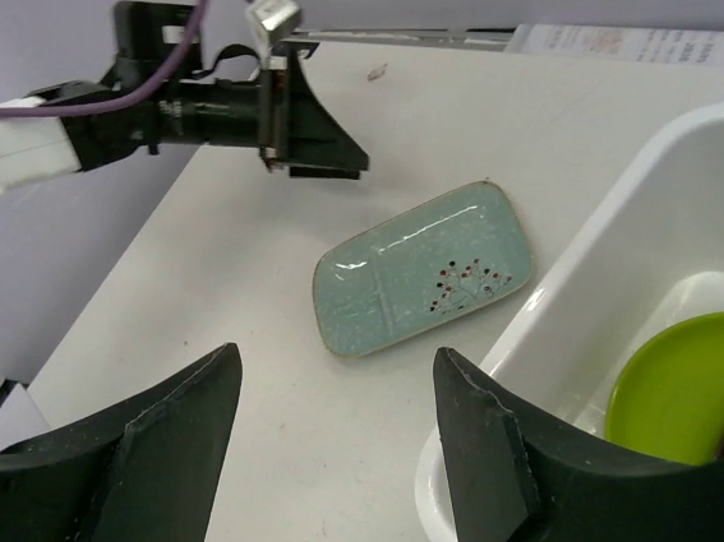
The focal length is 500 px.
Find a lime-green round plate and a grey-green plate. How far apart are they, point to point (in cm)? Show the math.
Lime-green round plate: pixel (685, 387), depth ≈ 28.7 cm
Grey-green plate: pixel (450, 256), depth ≈ 48.5 cm
Gap across the image ≈ 13.6 cm
Depth gap = 48.5 - 28.7 = 19.8 cm
Total distance = √(gap across the image² + depth gap²) = √(13.6² + 19.8²) = 24.0 cm
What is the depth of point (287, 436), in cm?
50.0
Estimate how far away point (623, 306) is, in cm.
32.4
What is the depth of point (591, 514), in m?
0.054
